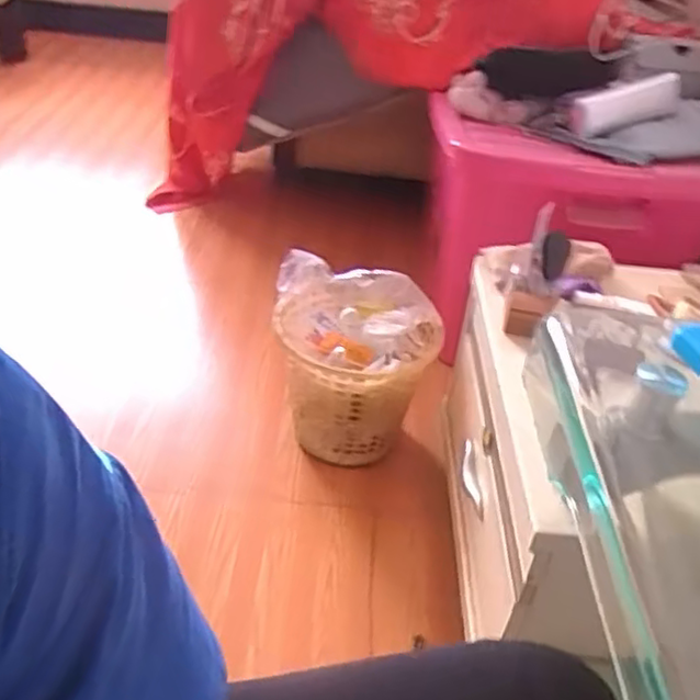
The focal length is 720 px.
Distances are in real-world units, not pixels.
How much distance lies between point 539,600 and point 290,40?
4.182 ft

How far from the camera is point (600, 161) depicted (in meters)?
1.178

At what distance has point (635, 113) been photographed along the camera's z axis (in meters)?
1.226

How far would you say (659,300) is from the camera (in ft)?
3.188

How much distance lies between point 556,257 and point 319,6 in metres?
0.908

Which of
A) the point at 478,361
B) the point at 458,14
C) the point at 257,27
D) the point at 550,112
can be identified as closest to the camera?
the point at 478,361

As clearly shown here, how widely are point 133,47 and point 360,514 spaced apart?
2212 mm

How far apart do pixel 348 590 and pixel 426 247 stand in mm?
736

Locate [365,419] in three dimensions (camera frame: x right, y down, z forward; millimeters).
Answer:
(24, 106, 1102)

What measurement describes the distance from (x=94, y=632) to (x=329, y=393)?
2.646ft

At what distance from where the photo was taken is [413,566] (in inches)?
39.74

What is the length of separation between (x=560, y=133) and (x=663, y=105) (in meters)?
0.178

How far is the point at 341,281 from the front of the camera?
3.727 ft

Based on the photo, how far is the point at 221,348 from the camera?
1634 mm

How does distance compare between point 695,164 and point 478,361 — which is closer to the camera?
point 478,361

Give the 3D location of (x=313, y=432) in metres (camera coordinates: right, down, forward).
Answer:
(-0.060, 0.134, 1.173)

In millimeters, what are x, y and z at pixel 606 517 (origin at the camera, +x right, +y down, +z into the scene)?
(202, 132, 571)

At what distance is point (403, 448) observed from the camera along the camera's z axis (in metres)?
1.302

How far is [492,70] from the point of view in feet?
4.284

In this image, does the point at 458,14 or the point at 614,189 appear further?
the point at 458,14

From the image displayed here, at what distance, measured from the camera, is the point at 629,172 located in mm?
1148

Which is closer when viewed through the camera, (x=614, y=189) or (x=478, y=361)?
(x=478, y=361)

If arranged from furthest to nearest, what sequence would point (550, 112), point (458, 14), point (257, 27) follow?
point (257, 27), point (458, 14), point (550, 112)
